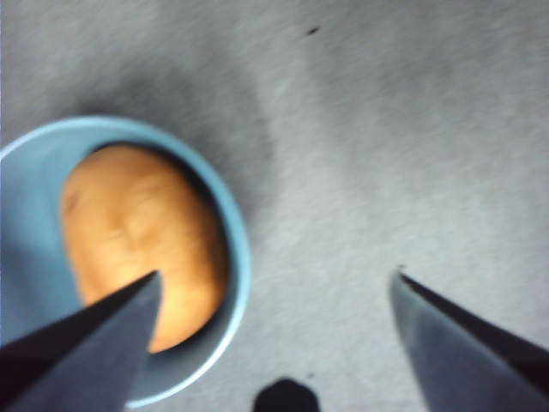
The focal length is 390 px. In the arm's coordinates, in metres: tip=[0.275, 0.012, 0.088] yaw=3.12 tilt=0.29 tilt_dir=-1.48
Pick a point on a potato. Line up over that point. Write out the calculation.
Potato: pixel (141, 240)
Spot straight below the gripper: (285, 239)
Gap right in the picture ~ -0.056 m
Gap up in the picture ~ 0.009 m
Picture right, in the arm's axes = (cos(yaw), sin(yaw)) = (cos(3.12), sin(3.12)) = (-1.000, 0.022)
Picture up, in the arm's axes = (-sin(yaw), cos(yaw)) = (-0.022, -1.000)
Move = gap right * picture right + gap up * picture up = -0.056 * (-1.000, 0.022) + 0.009 * (-0.022, -1.000) = (0.056, -0.010) m
Target = tip + move = (0.275, 0.012) + (0.056, -0.010) = (0.331, 0.002) m
Length of the move = sqrt(0.056**2 + (-0.010)**2) = 0.057 m
Already lined up (within 0.02 m)? 0.057 >= 0.02, so no
